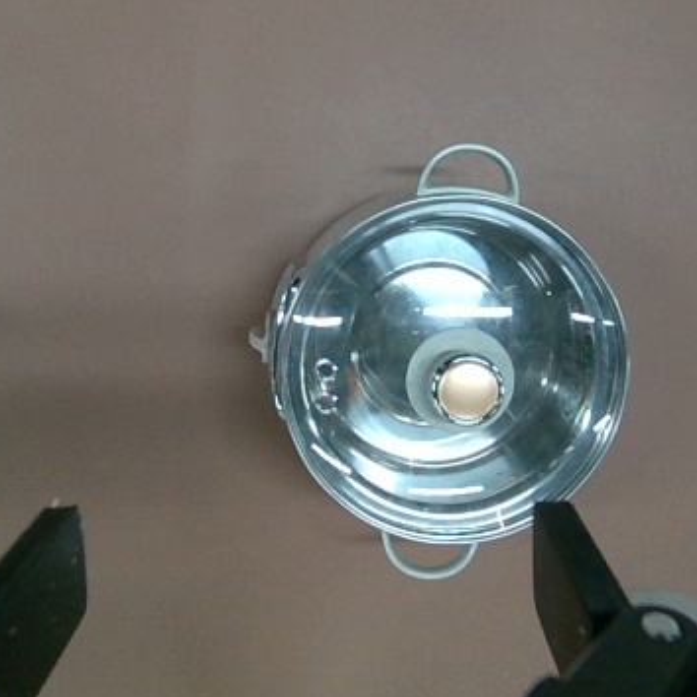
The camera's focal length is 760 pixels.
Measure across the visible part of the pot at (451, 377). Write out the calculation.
Actual size ≈ 24.9 cm
Edges: (306, 463), (591, 260)
Size in the image = sqrt((591 - 306)^2 + (463 - 260)^2) = 350 px
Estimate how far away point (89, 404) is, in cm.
64.2
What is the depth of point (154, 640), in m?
0.655
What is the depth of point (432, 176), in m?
0.646
